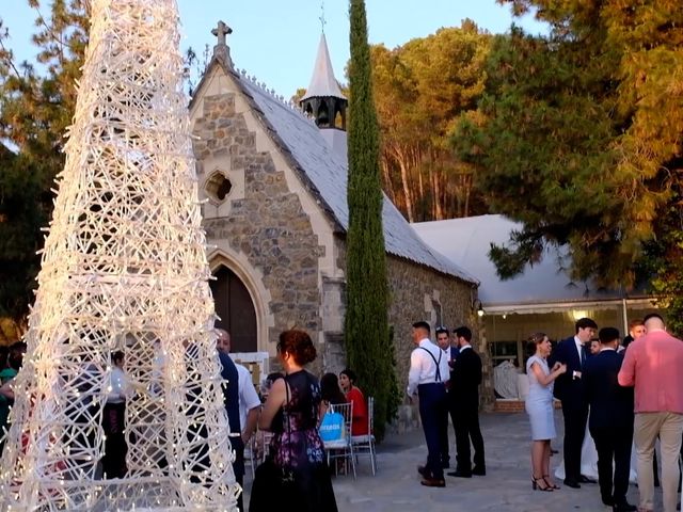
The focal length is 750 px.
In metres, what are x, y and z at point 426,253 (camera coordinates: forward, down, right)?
(16.97, -0.06, 1.91)

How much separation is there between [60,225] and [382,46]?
2813 cm

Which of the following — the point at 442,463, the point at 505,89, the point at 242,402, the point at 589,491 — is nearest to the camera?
the point at 242,402

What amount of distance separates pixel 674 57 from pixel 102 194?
8854mm

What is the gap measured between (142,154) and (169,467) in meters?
2.33

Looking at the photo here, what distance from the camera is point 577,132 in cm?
1280

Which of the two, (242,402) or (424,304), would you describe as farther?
(424,304)

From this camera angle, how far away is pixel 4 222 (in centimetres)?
1438

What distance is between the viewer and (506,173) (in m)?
13.9

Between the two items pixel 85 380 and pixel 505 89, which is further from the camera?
pixel 505 89

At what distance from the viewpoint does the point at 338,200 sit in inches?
543

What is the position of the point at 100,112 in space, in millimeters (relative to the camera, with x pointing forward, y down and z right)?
(5352, -1021, -1712)

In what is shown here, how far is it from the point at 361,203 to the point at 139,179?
263 inches

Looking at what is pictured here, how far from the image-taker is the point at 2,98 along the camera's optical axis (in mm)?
16062

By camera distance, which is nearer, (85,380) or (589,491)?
(85,380)

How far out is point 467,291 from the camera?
18.6 meters

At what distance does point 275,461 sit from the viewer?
4.28m

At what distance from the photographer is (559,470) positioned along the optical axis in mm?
8211

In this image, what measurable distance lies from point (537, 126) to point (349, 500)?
8.45 metres

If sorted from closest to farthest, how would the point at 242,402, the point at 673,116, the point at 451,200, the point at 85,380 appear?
the point at 85,380 → the point at 242,402 → the point at 673,116 → the point at 451,200

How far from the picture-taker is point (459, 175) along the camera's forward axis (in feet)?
96.2

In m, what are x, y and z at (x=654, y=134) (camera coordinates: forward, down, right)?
(11.34, -1.83, 4.72)

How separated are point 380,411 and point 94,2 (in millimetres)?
7691
